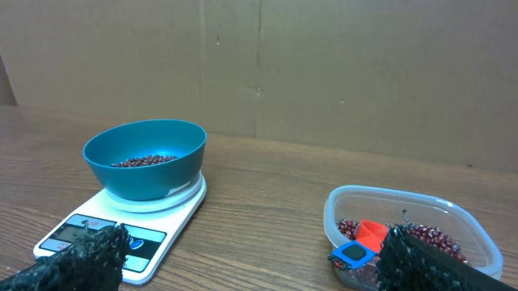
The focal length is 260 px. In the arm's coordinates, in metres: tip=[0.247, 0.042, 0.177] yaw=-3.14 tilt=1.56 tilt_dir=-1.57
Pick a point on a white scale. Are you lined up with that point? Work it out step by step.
White scale: pixel (155, 219)
Where the gripper would land, going straight down: below the image
Offset right in the image: about -0.129 m
Offset up in the image: about 0.199 m
Image right, in the arm's axes = (cos(yaw), sin(yaw)) = (cos(-3.14), sin(-3.14)) = (-1.000, -0.002)
Image up, in the arm's axes = (-sin(yaw), cos(yaw)) = (0.002, -1.000)
Move = offset right * image right + offset up * image up = -0.129 * (-1.000, -0.002) + 0.199 * (0.002, -1.000) = (0.129, -0.199) m
Goal = tip + move = (0.247, 0.042) + (0.129, -0.199) = (0.376, -0.157) m
Length of the move = sqrt(0.129^2 + (-0.199)^2) = 0.237 m
Lined up (within 0.02 m)? 0.237 >= 0.02, so no
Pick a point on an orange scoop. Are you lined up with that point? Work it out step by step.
Orange scoop: pixel (371, 234)
Where the gripper would land, going straight down: below the image
Offset right in the image: about 0.120 m
Offset up in the image: about 0.132 m
Image right, in the arm's axes = (cos(yaw), sin(yaw)) = (cos(-3.14), sin(-3.14)) = (-1.000, -0.002)
Image up, in the arm's axes = (-sin(yaw), cos(yaw)) = (0.002, -1.000)
Move = offset right * image right + offset up * image up = 0.120 * (-1.000, -0.002) + 0.132 * (0.002, -1.000) = (-0.120, -0.132) m
Goal = tip + move = (0.247, 0.042) + (-0.120, -0.132) = (0.127, -0.090) m
Length of the move = sqrt((-0.120)^2 + (-0.132)^2) = 0.178 m
Lined up (within 0.02 m)? 0.178 >= 0.02, so no
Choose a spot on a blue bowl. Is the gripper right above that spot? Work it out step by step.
Blue bowl: pixel (160, 137)
Where the gripper would land, going straight down: below the image
Offset right in the image: about -0.166 m
Offset up in the image: about 0.348 m
Image right, in the arm's axes = (cos(yaw), sin(yaw)) = (cos(-3.14), sin(-3.14)) = (-1.000, -0.002)
Image up, in the arm's axes = (-sin(yaw), cos(yaw)) = (0.002, -1.000)
Move = offset right * image right + offset up * image up = -0.166 * (-1.000, -0.002) + 0.348 * (0.002, -1.000) = (0.167, -0.348) m
Goal = tip + move = (0.247, 0.042) + (0.167, -0.348) = (0.414, -0.306) m
Length of the move = sqrt(0.167^2 + (-0.348)^2) = 0.386 m
Lined up (within 0.02 m)? 0.386 >= 0.02, so no
